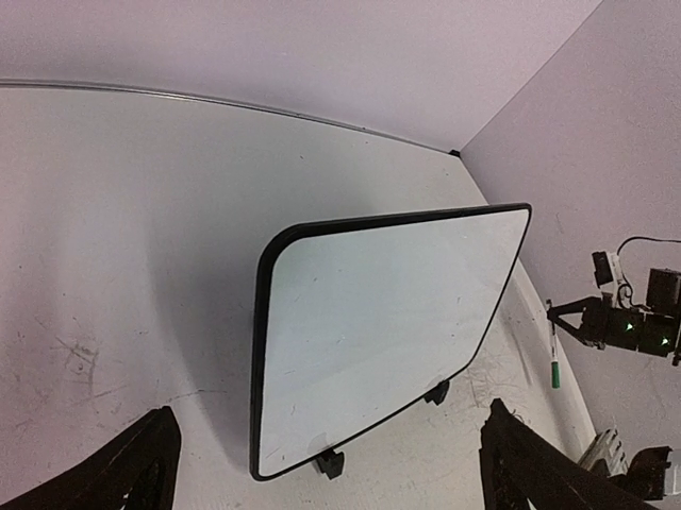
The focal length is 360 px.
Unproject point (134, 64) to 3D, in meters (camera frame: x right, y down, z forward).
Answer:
(-0.289, -0.271, 0.431)

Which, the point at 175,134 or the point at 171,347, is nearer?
the point at 171,347

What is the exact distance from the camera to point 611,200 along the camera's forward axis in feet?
1.825

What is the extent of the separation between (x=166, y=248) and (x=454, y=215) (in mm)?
268

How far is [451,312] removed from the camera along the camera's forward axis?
298 millimetres

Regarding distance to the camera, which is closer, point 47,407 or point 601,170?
point 47,407

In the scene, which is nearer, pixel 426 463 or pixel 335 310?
pixel 335 310

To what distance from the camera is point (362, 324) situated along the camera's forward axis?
8.63 inches

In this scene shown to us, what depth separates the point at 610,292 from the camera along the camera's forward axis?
418 mm

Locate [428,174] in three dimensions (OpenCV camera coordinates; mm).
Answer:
(191, -145, 687)

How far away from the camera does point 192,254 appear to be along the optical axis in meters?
0.346

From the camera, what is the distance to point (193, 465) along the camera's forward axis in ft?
0.778

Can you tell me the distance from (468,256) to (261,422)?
0.195m

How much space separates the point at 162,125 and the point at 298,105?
263 mm

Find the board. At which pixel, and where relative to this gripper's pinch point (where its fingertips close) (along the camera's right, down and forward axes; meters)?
[383,320], offset (0.034, -0.005, 0.138)

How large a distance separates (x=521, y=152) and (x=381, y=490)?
2.388 ft

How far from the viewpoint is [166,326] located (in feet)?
0.962

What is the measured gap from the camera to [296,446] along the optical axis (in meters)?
0.242
